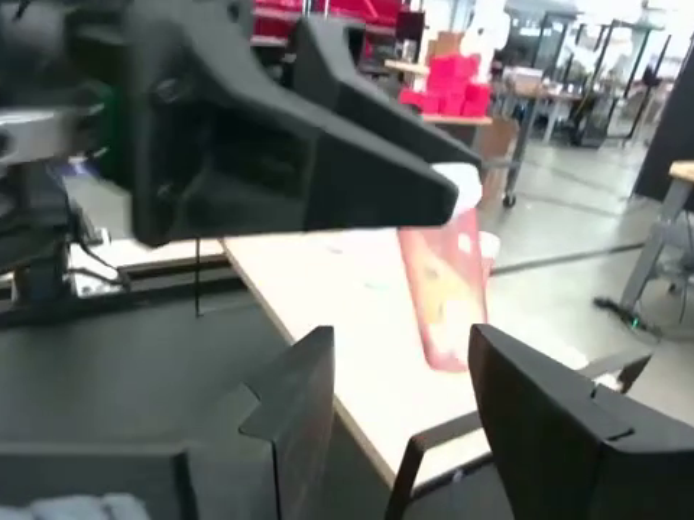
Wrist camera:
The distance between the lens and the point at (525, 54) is 16.5 feet.
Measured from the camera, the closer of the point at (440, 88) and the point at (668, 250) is the point at (668, 250).
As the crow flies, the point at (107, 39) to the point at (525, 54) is 18.8 feet.
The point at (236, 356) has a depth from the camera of 1.7 feet.
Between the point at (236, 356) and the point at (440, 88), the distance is 9.2 feet.
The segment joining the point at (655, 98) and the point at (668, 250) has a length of 12.6 feet.
